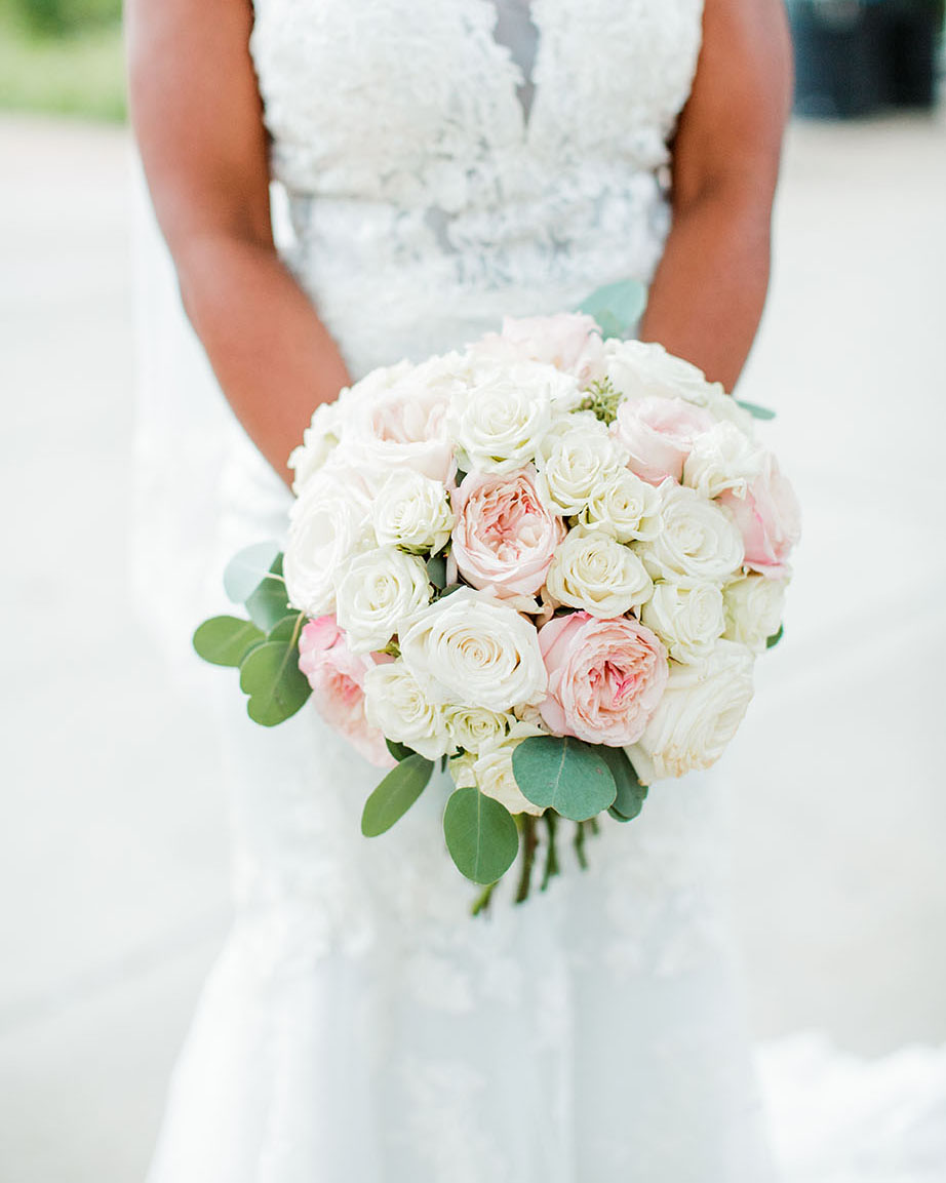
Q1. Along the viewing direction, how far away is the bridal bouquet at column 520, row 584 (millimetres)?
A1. The camera is 1075 mm from the bridal bouquet at column 520, row 584.

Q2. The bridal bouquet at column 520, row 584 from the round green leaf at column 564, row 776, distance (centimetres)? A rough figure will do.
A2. 10 cm or so.

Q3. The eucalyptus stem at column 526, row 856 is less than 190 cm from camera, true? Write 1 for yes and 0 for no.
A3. 1

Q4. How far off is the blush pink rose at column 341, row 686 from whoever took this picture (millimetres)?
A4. It's 1155 mm away.

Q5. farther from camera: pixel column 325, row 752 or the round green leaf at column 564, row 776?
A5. Pixel column 325, row 752 lies farther out.

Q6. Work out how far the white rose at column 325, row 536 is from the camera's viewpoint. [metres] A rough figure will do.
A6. I'd estimate 1.13 m.

